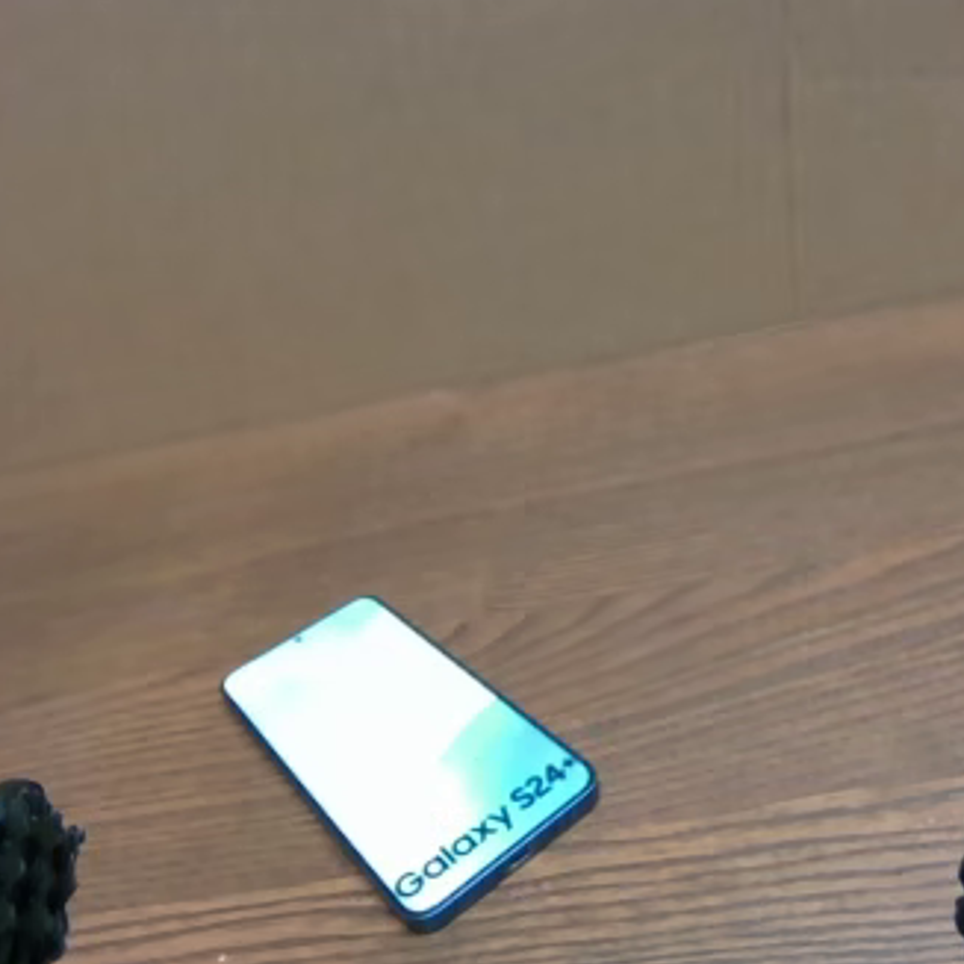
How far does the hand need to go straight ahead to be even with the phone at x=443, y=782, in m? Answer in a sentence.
Along the gripper's pointing direction, the phone at x=443, y=782 lies ahead of the fingertips by 0.17 metres.
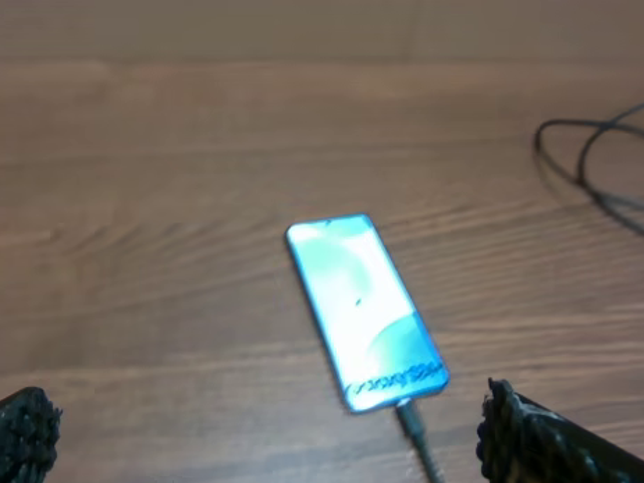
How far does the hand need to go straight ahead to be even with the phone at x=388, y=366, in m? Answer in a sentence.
Along the gripper's pointing direction, the phone at x=388, y=366 lies ahead of the fingertips by 0.17 metres.
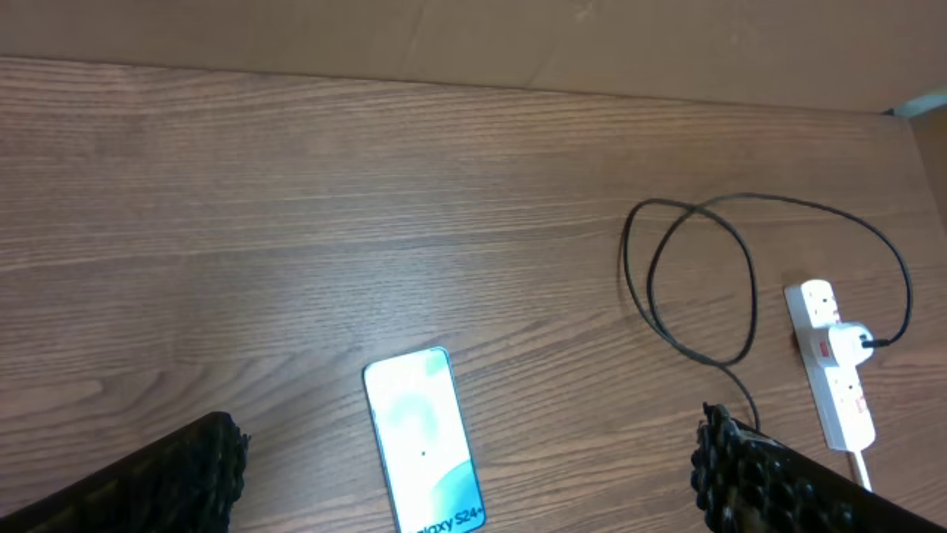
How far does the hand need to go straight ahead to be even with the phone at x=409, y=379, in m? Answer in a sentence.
Along the gripper's pointing direction, the phone at x=409, y=379 lies ahead of the fingertips by 0.26 metres.
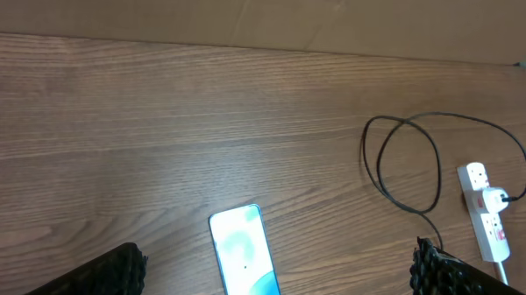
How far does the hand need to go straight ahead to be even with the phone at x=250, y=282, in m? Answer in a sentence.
Along the gripper's pointing direction, the phone at x=250, y=282 lies ahead of the fingertips by 0.21 metres.
